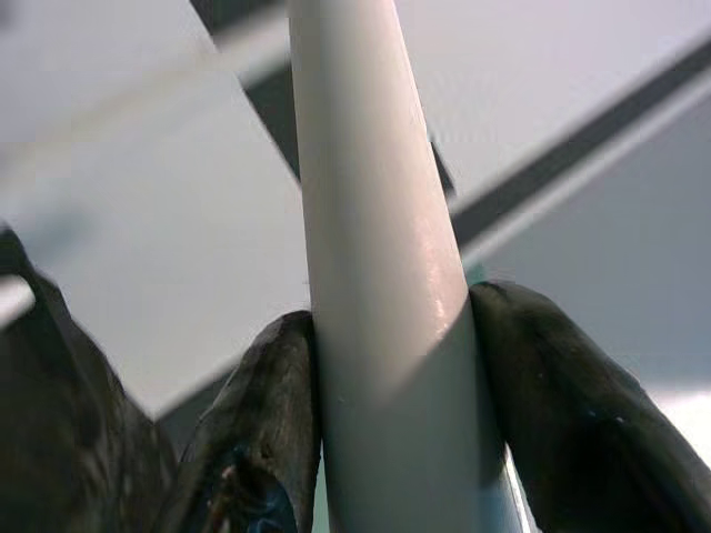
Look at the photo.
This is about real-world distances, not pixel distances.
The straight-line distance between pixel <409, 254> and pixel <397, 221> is 0.7 cm.
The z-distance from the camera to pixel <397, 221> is 8.8 cm.
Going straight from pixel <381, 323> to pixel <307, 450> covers 2.5 cm.
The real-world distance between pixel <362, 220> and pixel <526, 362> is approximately 4.0 cm.
